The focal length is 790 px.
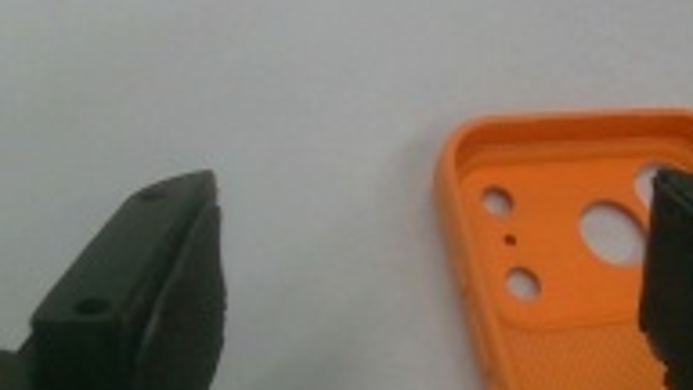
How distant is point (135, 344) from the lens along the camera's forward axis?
70 mm

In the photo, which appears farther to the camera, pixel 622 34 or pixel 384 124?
pixel 622 34

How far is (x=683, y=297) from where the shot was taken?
0.092 m

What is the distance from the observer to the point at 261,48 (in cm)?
19.6

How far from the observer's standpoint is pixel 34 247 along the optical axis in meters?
0.156

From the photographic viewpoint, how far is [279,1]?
206 mm

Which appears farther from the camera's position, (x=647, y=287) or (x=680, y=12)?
(x=680, y=12)

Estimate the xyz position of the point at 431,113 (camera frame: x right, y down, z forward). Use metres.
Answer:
(0.021, -0.020, 0.193)

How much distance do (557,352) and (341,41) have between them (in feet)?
0.309

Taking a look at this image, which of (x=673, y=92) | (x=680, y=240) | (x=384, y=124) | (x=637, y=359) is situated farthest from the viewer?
(x=673, y=92)

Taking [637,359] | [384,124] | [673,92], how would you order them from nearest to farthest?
[637,359]
[384,124]
[673,92]

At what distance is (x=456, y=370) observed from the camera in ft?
0.514

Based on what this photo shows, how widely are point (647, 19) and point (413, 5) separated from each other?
0.071 metres

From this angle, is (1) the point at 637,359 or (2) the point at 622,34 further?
(2) the point at 622,34

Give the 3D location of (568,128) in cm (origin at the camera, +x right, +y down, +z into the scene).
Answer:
(5.3, -1.6, 18.5)

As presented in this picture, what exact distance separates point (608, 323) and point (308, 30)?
102mm

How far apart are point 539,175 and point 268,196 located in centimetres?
6.3

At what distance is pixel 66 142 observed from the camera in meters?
0.171

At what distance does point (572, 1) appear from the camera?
22.6 cm

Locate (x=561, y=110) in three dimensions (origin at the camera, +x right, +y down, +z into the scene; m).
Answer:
(0.055, -0.022, 0.200)

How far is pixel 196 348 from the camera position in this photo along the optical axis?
8.9 centimetres

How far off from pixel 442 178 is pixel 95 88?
8.2 cm

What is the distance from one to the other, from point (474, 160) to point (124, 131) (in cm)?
7.9
